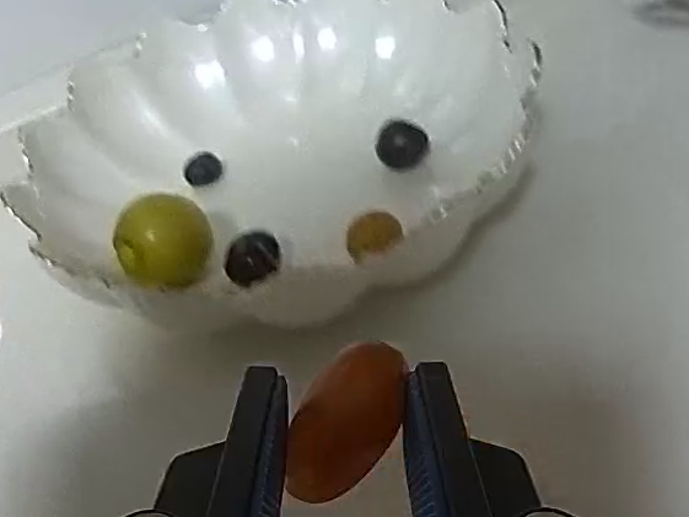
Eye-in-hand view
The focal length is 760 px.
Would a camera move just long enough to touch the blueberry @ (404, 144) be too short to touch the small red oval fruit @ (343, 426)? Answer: no
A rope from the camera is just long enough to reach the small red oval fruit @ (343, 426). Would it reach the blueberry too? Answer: no
